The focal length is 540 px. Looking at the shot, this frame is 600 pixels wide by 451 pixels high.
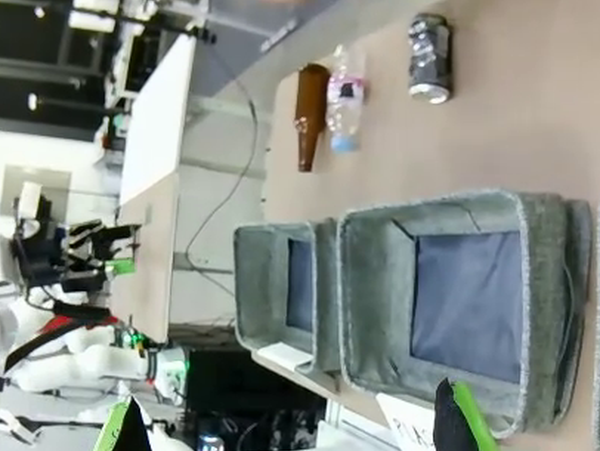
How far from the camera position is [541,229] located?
0.43 meters

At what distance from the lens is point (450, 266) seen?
2.066ft

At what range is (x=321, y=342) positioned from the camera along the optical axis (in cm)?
72.9

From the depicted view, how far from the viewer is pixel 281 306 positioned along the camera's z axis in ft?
3.29

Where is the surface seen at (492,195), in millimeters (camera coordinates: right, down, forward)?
(173, -29, 464)

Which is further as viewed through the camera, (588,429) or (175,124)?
(175,124)

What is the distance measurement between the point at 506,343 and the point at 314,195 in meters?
0.50

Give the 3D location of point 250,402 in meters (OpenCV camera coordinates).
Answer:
(-0.191, 0.691, 2.020)

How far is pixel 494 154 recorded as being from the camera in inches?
23.47

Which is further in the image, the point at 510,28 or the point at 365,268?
the point at 365,268

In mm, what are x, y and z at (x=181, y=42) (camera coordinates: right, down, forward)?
(-472, -751, 2071)

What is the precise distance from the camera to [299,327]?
0.95 meters

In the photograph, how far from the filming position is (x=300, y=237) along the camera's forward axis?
91.8 cm

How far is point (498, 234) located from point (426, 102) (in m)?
0.23

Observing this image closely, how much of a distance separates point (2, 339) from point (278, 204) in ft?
1.97

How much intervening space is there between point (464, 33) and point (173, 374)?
1.59 metres

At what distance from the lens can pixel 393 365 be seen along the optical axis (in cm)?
67.7

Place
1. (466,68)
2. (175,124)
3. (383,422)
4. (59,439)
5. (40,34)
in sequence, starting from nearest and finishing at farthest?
1. (466,68)
2. (383,422)
3. (175,124)
4. (59,439)
5. (40,34)

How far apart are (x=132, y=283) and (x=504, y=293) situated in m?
2.04

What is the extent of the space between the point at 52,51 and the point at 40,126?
2.523 ft

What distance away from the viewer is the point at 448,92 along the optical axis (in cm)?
66.4

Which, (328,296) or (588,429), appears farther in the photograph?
(328,296)

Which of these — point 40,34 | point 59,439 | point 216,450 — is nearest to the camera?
point 216,450
